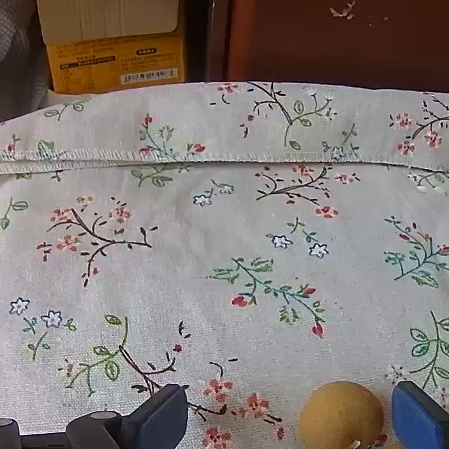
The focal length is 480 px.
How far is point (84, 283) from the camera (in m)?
0.198
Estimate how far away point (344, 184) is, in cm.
26.9
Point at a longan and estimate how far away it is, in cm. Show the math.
Location: (340, 418)
Endpoints: (298, 438), (379, 399)
Size in the image = sqrt((379 - 298)**2 + (438 - 399)**2) = 90 px
Physical size ~ 3.2 cm
Depth = focal length * physical size / size in the image = 480 * 3.2 / 90 = 17.1 cm
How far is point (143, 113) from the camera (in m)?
0.249
